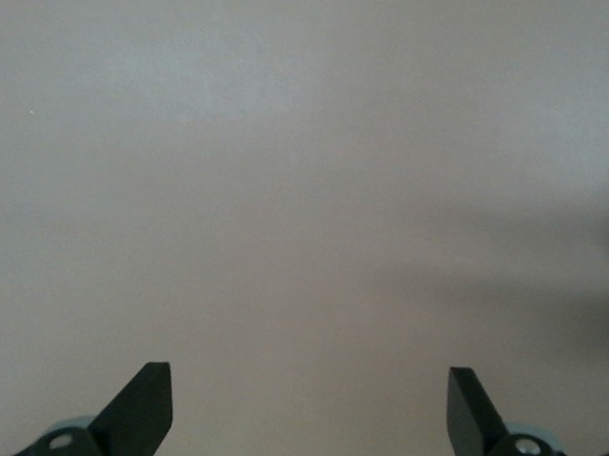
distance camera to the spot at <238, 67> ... 0.602 m.
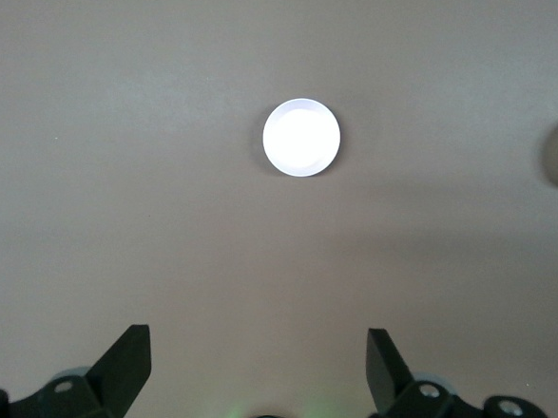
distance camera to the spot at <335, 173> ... 0.622 m.
